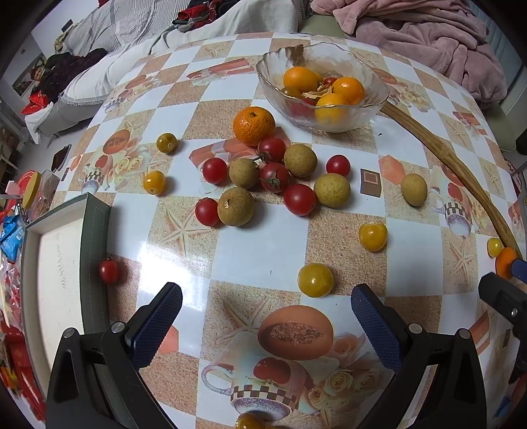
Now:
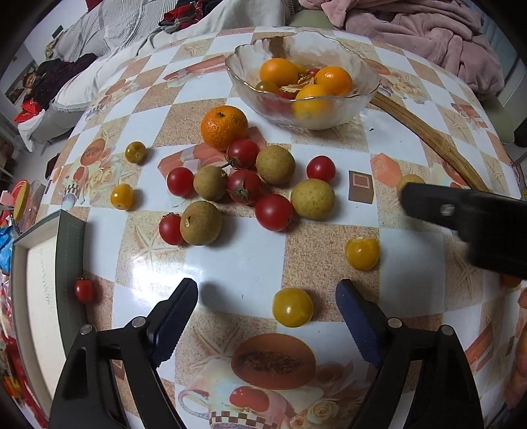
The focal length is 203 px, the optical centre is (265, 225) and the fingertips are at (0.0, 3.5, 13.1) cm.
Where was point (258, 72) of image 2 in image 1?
[282, 78]
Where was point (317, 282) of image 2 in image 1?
[335, 261]
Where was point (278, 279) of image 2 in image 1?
[302, 257]
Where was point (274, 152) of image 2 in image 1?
[301, 150]
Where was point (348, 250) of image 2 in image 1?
[361, 233]
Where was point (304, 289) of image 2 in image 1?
[324, 265]
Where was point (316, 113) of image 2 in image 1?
[335, 119]
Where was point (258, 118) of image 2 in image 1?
[282, 119]
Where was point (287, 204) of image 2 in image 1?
[312, 193]
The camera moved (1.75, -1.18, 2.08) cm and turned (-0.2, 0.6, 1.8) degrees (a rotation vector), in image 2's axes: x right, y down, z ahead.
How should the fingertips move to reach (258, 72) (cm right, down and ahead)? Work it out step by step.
Same point in image 1: (282, 78)
Lens distortion: too large to triangulate
Estimated depth ≈ 16.2 cm
Right of the camera ≈ -0.7 cm
Down from the camera ≈ -15.3 cm
Offset = (right, down, depth) - fingertips = (-0.7, -15.3, 16.2) - (0.0, 3.5, 13.1) = (-0.7, -18.8, 3.1) cm
Between the fingers? no
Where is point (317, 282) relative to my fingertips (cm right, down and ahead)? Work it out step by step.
Same point in image 1: (335, 261)
Lens distortion: too large to triangulate
Estimated depth ≈ 11.9 cm
Right of the camera ≈ 3.2 cm
Down from the camera ≈ 3.5 cm
Offset = (right, down, depth) - fingertips = (3.2, 3.5, 11.9) - (0.0, 3.5, 13.1) = (3.2, 0.0, -1.2) cm
Between the fingers? maybe
